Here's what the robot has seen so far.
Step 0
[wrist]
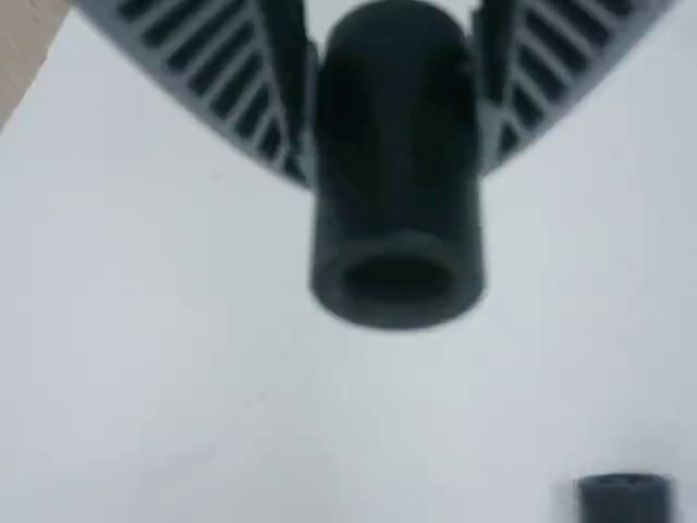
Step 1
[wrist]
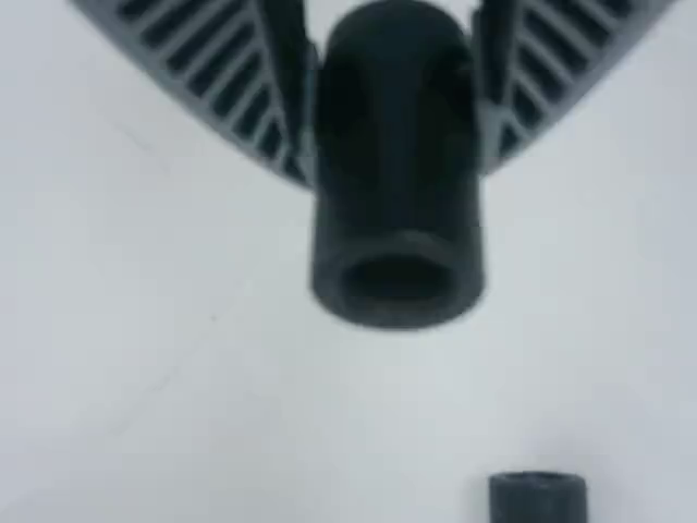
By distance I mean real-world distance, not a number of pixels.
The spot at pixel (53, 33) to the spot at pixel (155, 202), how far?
I get 7.5 cm.
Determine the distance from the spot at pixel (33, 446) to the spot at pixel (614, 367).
That's roughly 27.9 cm.
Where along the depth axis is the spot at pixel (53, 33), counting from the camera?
It's roughly 19.3 cm from the lens.
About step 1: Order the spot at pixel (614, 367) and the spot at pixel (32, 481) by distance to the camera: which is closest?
The spot at pixel (32, 481) is in front.
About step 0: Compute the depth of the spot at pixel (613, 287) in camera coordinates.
Roughly 29.5 cm.
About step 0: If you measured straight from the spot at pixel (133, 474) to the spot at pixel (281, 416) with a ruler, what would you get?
Approximately 6.5 cm.
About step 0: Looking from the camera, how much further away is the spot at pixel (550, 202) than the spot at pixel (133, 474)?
7.9 cm behind.
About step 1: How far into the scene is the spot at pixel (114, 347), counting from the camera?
It's roughly 19.7 cm from the lens.
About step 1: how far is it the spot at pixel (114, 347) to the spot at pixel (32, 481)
Just about 5.7 cm.
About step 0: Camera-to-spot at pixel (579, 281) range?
Somewhere near 28.7 cm.
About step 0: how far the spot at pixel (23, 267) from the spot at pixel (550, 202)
It comes to 26.3 cm.
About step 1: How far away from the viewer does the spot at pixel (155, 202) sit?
It's roughly 20.3 cm from the lens.
